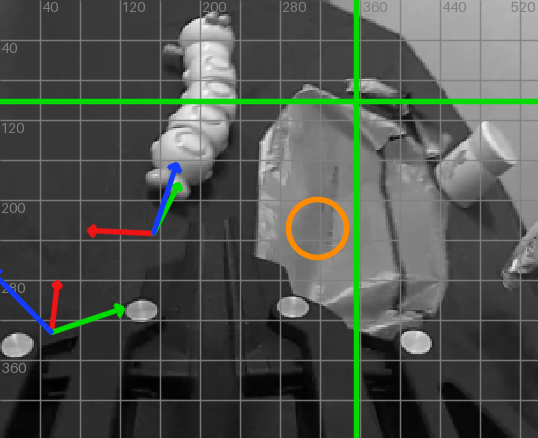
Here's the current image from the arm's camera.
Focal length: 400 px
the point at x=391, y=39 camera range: 520 mm
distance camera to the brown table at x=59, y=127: 180 mm
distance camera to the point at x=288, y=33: 358 mm
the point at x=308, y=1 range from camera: 443 mm
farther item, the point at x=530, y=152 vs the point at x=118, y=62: the point at x=530, y=152
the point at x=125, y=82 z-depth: 219 mm
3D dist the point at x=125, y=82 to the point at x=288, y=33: 203 mm
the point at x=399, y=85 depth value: 430 mm
